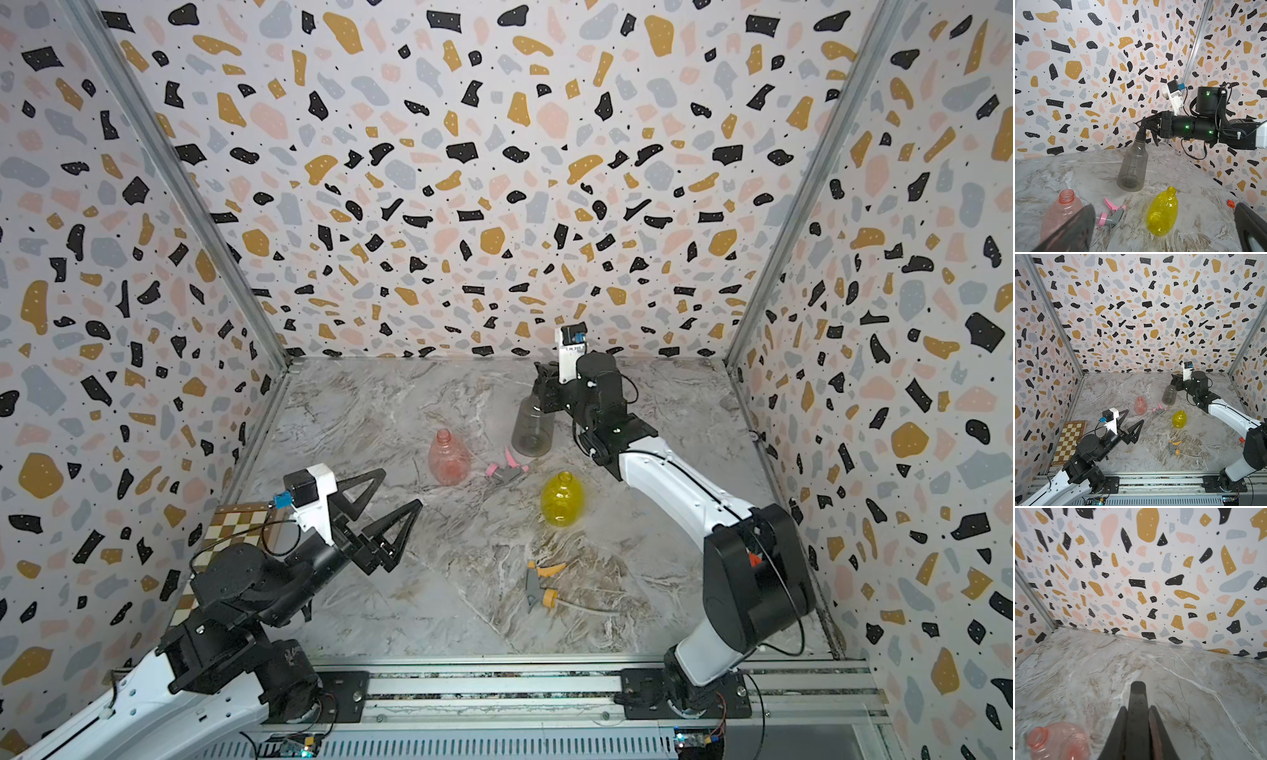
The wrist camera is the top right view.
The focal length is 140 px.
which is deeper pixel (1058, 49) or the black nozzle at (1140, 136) Pixel (1058, 49)
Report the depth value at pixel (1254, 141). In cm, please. 26.4 cm
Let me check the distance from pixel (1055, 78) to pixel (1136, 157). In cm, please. 37.9 cm
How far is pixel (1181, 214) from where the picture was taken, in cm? 47.7 cm
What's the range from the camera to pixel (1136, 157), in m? 0.457 m
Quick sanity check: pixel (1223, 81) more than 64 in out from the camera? No
